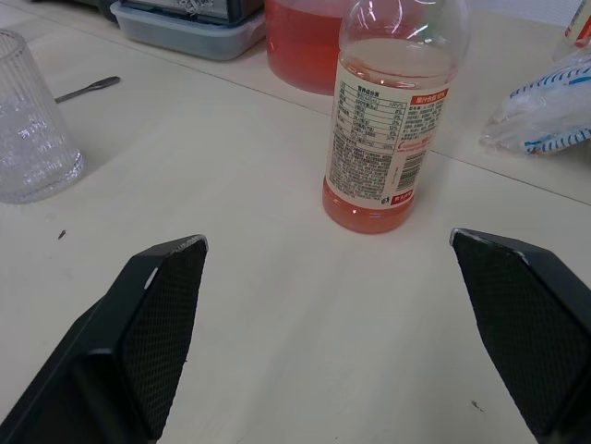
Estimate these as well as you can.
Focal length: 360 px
<question>I'd like the distance from the camera to pixel 409,31. In centimetres, please.</question>
<answer>16.2 cm</answer>
<question>Tell me the distance between the camera and pixel 319,103. In centimetres, please.</question>
<answer>35.6 cm</answer>
<question>Need depth of pixel 331,148 from the camera. In centimetres, please.</question>
<answer>22.0 cm</answer>
<question>How far does pixel 135,284 lie from the point of view of this shot, in centimetres?</question>
<answer>6.7 cm</answer>
